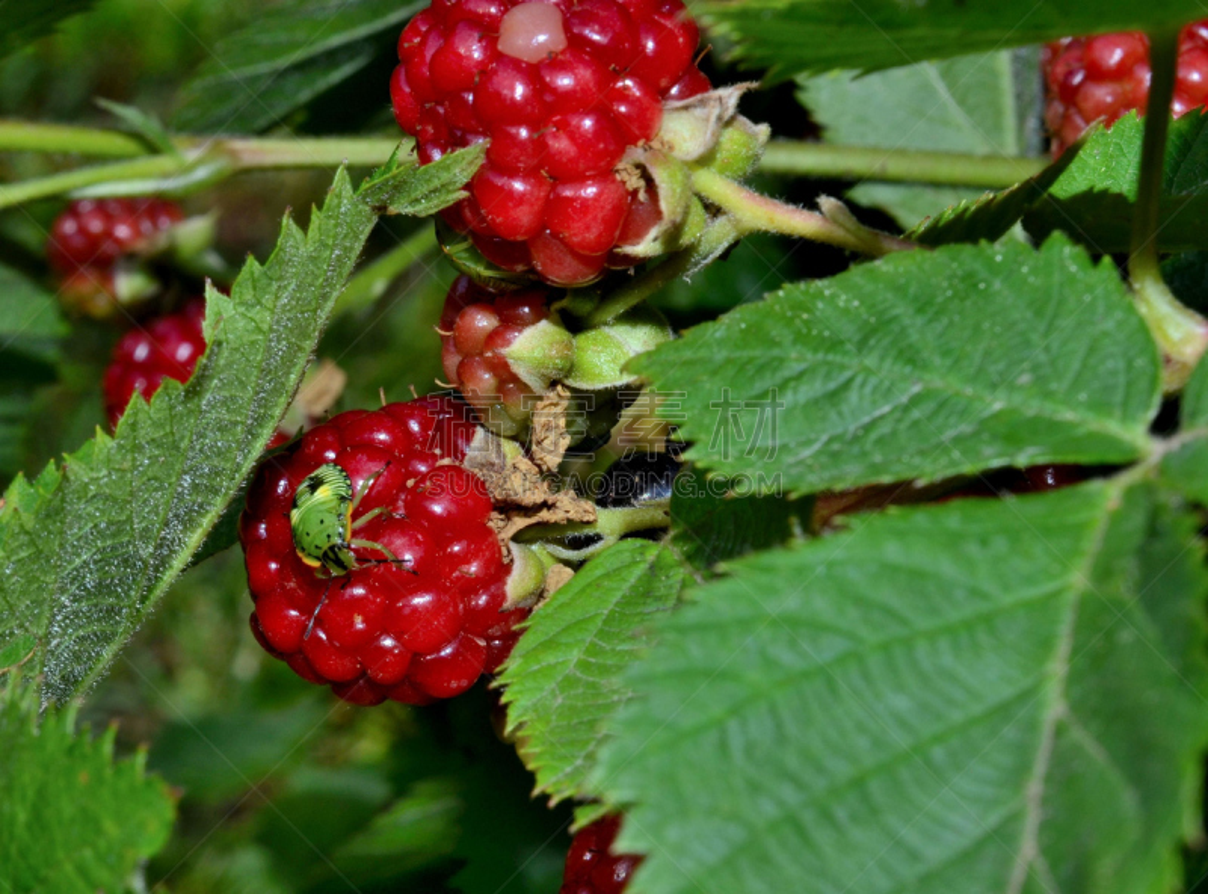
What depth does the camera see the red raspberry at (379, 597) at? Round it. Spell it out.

Eleven centimetres.

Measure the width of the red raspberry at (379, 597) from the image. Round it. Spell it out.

Two centimetres.

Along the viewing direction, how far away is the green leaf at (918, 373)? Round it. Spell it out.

Ten centimetres.

